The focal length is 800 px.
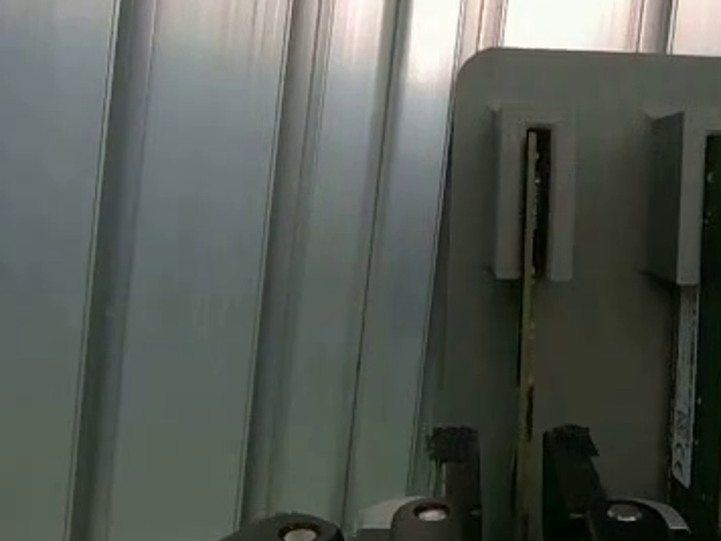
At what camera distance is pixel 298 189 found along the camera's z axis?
0.623 feet

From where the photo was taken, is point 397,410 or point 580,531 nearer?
point 580,531

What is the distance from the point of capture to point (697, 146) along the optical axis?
0.497 feet

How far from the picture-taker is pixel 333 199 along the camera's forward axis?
189 millimetres

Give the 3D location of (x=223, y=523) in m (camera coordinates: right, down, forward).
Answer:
(-0.031, 0.059, 0.199)

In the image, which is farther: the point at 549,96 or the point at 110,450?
the point at 110,450

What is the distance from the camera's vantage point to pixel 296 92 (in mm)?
188

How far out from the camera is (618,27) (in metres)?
0.177

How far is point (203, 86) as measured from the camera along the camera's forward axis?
18.9cm

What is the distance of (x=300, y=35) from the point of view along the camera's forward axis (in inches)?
7.35

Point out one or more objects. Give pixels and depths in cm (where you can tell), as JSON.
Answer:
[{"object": "grey holder", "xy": [614, 116], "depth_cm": 17.2}, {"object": "ram", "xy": [533, 300]}]

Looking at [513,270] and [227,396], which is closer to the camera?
[513,270]

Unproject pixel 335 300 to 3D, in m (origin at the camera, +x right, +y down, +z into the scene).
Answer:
(-0.005, 0.007, 0.191)

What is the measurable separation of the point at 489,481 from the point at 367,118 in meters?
0.087

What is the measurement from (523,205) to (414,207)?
1.38 inches

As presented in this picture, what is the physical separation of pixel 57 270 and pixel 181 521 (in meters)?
0.066

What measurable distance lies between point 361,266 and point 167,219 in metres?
0.047

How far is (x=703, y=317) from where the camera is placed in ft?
0.518
